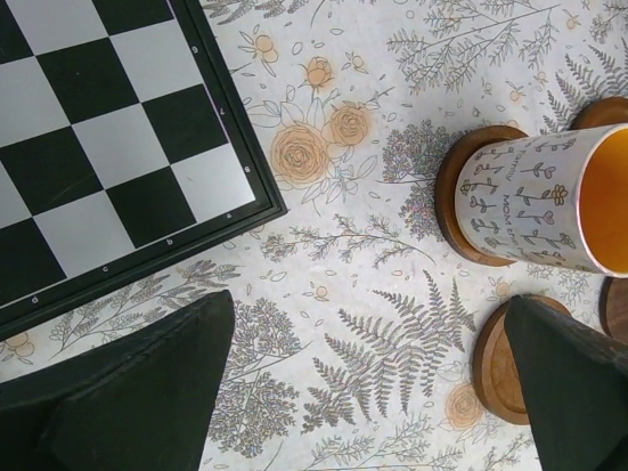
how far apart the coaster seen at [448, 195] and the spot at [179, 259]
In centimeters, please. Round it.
19 cm
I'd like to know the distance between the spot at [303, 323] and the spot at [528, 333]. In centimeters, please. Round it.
22 cm
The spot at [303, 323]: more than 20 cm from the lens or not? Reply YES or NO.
YES
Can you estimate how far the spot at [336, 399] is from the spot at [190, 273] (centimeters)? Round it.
14 cm
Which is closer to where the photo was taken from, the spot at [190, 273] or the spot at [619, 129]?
the spot at [619, 129]
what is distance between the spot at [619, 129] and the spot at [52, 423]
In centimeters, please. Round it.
28 cm
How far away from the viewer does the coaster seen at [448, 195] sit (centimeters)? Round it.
35 cm
